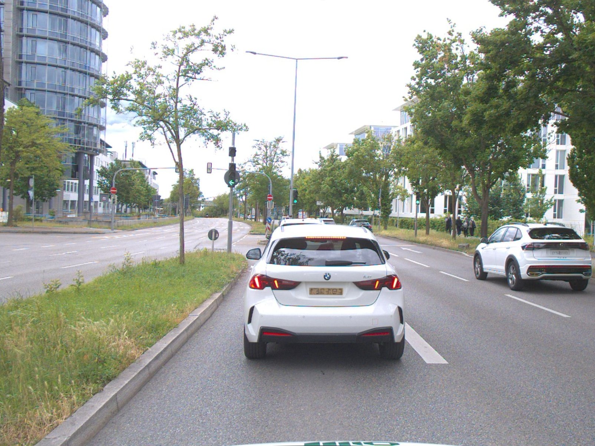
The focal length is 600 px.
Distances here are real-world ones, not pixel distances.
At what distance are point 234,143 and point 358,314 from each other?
16.9m

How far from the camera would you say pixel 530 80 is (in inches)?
764

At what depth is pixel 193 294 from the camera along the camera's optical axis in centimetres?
1054

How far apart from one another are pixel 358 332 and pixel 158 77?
9605 millimetres

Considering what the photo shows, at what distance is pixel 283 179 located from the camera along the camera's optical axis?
6570 cm

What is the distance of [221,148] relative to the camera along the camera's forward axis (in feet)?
49.0

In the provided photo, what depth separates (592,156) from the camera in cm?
3021

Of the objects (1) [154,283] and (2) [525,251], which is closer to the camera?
(1) [154,283]

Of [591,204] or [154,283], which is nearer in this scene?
[154,283]

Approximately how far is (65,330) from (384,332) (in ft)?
11.1

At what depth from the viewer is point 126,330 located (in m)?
6.66

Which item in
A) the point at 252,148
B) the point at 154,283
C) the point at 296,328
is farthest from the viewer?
the point at 252,148

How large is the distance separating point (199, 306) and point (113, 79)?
806cm

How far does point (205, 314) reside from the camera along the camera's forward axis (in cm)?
907

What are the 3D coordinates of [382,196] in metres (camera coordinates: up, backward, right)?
(2.72, -64.85, 9.17)

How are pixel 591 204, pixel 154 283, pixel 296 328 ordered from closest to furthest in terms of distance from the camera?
1. pixel 296 328
2. pixel 154 283
3. pixel 591 204

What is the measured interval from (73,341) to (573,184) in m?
31.8

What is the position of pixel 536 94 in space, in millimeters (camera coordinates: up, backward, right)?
(3839, -18562, 7486)

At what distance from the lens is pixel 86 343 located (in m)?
5.75

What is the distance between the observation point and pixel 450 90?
30618 millimetres

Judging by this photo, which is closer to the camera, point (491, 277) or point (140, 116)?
point (140, 116)

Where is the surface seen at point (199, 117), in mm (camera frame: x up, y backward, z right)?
(2464, -14800, -2385)

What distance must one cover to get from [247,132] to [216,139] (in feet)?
4.57
